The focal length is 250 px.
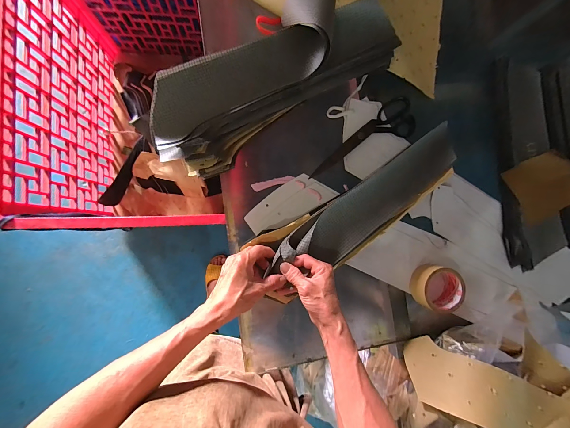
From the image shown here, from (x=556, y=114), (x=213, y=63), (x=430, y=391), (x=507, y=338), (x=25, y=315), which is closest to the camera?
(x=213, y=63)

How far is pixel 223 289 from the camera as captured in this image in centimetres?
34.9

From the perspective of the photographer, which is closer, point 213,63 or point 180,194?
point 213,63

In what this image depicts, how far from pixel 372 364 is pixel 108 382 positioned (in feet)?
1.803

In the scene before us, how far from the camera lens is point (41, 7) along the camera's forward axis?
26.82 inches

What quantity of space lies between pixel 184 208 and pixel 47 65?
0.568m

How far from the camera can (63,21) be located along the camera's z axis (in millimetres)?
758

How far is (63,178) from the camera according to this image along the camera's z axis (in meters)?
0.767

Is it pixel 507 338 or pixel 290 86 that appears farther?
pixel 507 338

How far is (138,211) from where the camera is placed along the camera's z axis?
103.0 cm

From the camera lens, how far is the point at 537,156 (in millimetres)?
546

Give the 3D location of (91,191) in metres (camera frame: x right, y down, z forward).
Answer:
(-0.695, -0.082, 0.888)

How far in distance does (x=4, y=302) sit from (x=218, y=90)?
1.250 m

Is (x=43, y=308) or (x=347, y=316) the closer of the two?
(x=347, y=316)

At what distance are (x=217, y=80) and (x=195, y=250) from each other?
2.748 feet

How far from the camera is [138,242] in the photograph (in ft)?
3.471

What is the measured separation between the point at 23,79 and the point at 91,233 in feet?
1.913

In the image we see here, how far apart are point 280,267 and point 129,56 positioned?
115.9 cm

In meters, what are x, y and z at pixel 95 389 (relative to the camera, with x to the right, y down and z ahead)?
(-0.201, 0.185, 0.262)

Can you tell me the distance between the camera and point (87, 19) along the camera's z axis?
2.779 ft

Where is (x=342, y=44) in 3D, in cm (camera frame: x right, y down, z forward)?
(10.4, -30.6, 44.8)

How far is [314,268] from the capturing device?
1.323ft

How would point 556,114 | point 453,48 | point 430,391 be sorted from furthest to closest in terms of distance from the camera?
1. point 453,48
2. point 556,114
3. point 430,391
